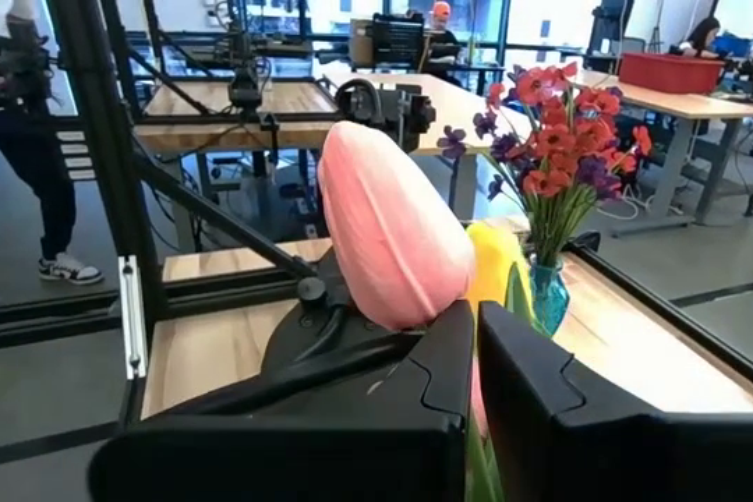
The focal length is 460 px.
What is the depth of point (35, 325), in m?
0.582
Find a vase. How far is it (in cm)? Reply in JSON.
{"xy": [548, 286], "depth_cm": 60.0}
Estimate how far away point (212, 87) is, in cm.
205.8
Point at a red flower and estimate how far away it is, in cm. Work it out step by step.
Location: (555, 138)
Edge pixels: (538, 143), (570, 135)
Size in pixels = √((570 - 538)² + (143 - 135)²) = 33 px
True size ≈ 3.2 cm
Distance from the camera = focal length · true size / size in pixels = 460 · 3.2 / 33 = 44.6 cm
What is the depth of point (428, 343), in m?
0.081
